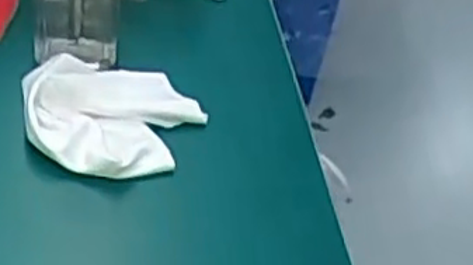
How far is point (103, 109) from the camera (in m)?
0.527
